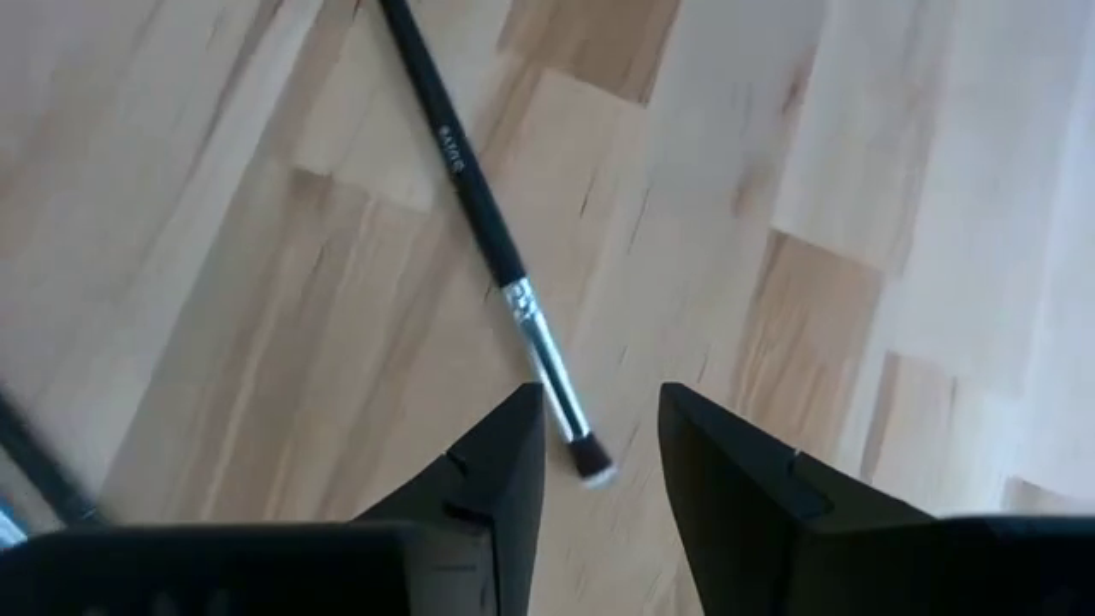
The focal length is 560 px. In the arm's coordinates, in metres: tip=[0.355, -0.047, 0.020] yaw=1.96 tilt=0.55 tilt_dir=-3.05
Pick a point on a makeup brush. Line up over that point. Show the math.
Makeup brush: pixel (594, 467)
Spot straight below the gripper: (579, 402)
Error right in the image ≈ 0.003 m
Error up in the image ≈ -0.015 m
Image right, in the arm's axes = (cos(yaw), sin(yaw)) = (cos(1.96), sin(1.96)) = (-0.379, 0.925)
Image up, in the arm's axes = (-sin(yaw), cos(yaw)) = (-0.925, -0.379)
Move = error right * image right + error up * image up = 0.003 * (-0.379, 0.925) + (-0.015) * (-0.925, -0.379) = (0.013, 0.008) m
New position = tip + move = (0.355, -0.047) + (0.013, 0.008) = (0.368, -0.039) m
Length of the move = sqrt(0.013^2 + 0.008^2) = 0.015 m
Lined up before the move (within 0.02 m)? 0.015 < 0.02, so yes
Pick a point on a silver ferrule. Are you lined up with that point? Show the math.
Silver ferrule: pixel (519, 293)
Spot straight below the gripper: (579, 402)
Error right in the image ≈ -0.015 m
Error up in the image ≈ 0.027 m
Image right, in the arm's axes = (cos(yaw), sin(yaw)) = (cos(1.96), sin(1.96)) = (-0.379, 0.925)
Image up, in the arm's axes = (-sin(yaw), cos(yaw)) = (-0.925, -0.379)
Move = error right * image right + error up * image up = -0.015 * (-0.379, 0.925) + 0.027 * (-0.925, -0.379) = (-0.019, -0.024) m
New position = tip + move = (0.355, -0.047) + (-0.019, -0.024) = (0.336, -0.071) m
Length of the move = sqrt((-0.019)^2 + (-0.024)^2) = 0.031 m
Lined up (within 0.02 m)? 0.031 >= 0.02, so no
